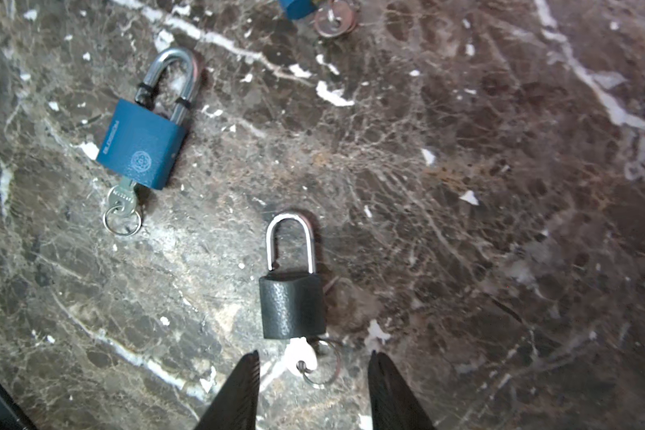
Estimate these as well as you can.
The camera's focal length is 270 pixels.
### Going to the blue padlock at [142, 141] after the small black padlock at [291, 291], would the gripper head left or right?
Left.

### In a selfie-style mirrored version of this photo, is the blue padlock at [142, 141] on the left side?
No.

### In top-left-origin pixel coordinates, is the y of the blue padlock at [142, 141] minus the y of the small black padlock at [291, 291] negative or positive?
Negative.

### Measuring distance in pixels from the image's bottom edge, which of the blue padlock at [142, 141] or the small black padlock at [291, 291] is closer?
The small black padlock.

